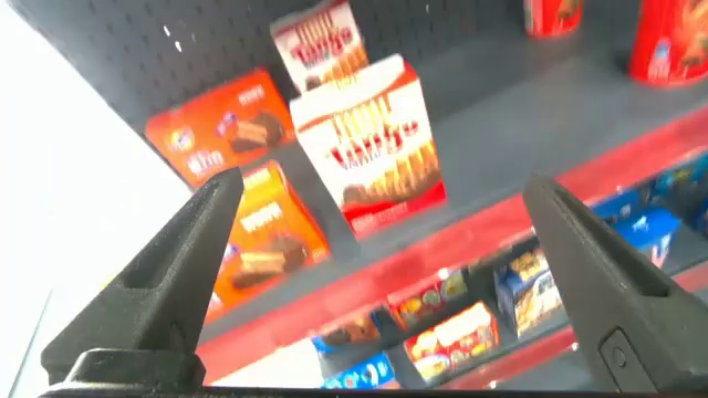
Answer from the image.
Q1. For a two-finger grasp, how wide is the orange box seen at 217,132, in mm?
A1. About 101 mm, judging by the image.

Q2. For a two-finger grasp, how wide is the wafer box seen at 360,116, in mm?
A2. About 93 mm, judging by the image.

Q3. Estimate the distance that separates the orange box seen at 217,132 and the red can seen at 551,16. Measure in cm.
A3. roughly 45 cm

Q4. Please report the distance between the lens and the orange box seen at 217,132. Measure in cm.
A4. That's 47 cm.

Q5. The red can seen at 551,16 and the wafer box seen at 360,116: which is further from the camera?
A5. Probably the red can.

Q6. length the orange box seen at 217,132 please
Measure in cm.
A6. Around 17 cm long.

